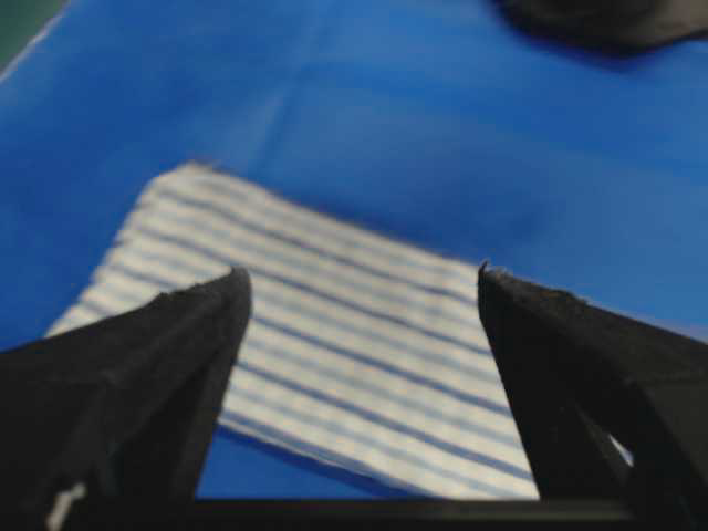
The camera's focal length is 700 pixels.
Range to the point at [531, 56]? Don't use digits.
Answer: fifty-three centimetres
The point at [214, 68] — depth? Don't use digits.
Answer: forty-eight centimetres
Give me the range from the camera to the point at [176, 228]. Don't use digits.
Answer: thirty-nine centimetres
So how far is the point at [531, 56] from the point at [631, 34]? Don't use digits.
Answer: eight centimetres
